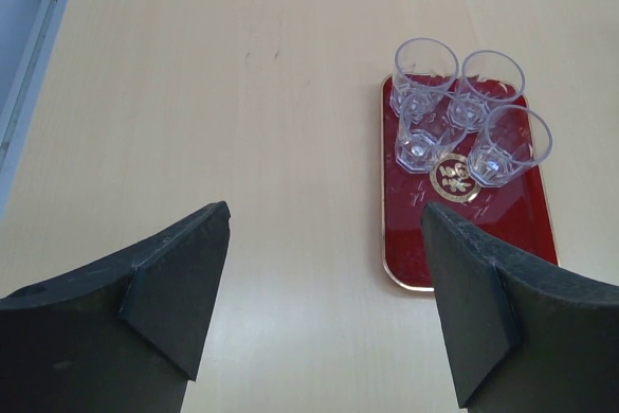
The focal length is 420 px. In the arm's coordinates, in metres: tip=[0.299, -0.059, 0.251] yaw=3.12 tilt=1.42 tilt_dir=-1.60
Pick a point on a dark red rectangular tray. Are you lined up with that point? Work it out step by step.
Dark red rectangular tray: pixel (508, 216)
Spot straight below the gripper: (312, 321)
Gap right in the picture ≈ 0.188 m
Gap up in the picture ≈ 0.098 m
Picture right, in the arm's axes = (cos(yaw), sin(yaw)) = (cos(3.12), sin(3.12)) = (-1.000, 0.022)
Picture up, in the arm's axes = (-sin(yaw), cos(yaw)) = (-0.022, -1.000)
Move = gap right × picture right + gap up × picture up = 0.188 × (-1.000, 0.022) + 0.098 × (-0.022, -1.000) = (-0.190, -0.094) m
Target = tip + move = (0.299, -0.059) + (-0.190, -0.094) = (0.109, -0.153) m
Distance to move = √((-0.190)² + (-0.094)²) = 0.212 m
Lined up (within 0.02 m)? 0.212 ≥ 0.02, so no
